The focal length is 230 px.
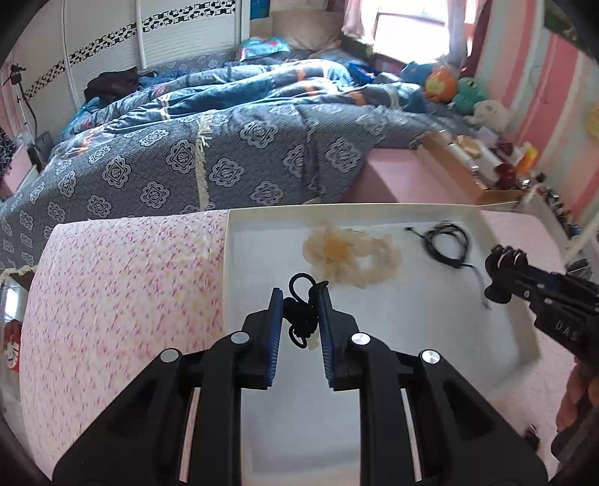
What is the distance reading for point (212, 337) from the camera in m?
0.172

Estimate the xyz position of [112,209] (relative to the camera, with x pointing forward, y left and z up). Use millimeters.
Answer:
(447, 478, 75)

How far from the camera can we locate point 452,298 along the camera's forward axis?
208 millimetres

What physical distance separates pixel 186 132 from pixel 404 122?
0.560m

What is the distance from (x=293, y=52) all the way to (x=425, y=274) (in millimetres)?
2064

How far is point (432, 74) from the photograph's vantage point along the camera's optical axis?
2.702 feet

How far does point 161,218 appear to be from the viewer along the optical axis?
0.247m

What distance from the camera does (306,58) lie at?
152.7 centimetres

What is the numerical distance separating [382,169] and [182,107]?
907mm

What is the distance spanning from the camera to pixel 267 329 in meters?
0.082

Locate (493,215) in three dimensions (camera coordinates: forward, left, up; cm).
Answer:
(30.7, -35.2, 4.1)

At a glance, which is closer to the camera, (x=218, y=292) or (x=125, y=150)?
(x=218, y=292)

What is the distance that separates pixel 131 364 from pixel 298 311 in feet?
0.554

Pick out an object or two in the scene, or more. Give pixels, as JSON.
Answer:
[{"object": "black cord", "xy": [300, 314]}, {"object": "white tray", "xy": [517, 318]}]

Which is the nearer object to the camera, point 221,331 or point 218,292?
point 221,331

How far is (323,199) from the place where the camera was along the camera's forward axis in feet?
1.927

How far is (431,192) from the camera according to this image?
45.9cm

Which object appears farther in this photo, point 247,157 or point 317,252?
point 247,157
